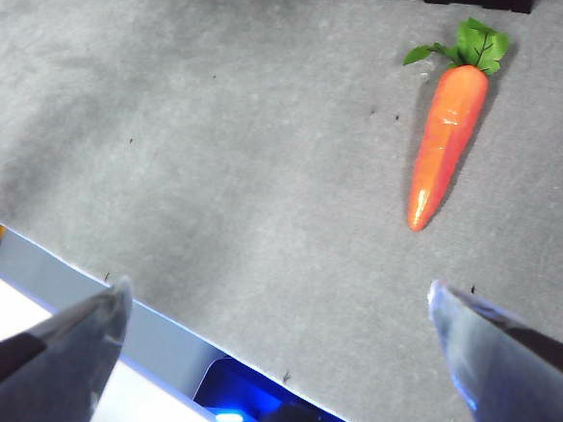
In this picture, how far from the camera is pixel column 556, row 154?
A) 341 mm
B) 158 mm

A

Estimate the camera's range to pixel column 486, row 65.
A) 362 mm
B) 523 mm

A

Could you estimate how far pixel column 378, row 339 is from the camera?
A) 343 mm
B) 110 mm
C) 194 mm

A

Estimate, in the real 3D scene, the distance from pixel column 241, row 188 to pixel column 486, row 65.
A) 244 mm
B) 126 mm

A

